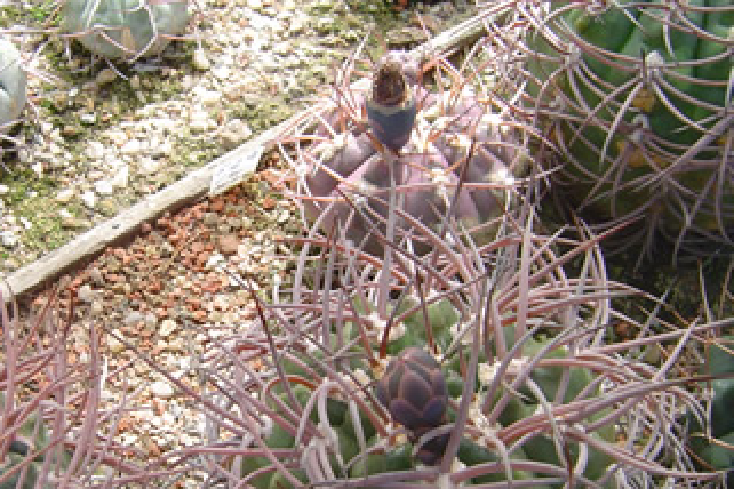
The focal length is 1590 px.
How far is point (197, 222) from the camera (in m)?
0.81
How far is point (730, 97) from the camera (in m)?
0.64
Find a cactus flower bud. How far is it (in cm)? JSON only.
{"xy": [392, 106], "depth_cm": 63.3}
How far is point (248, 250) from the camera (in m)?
0.80
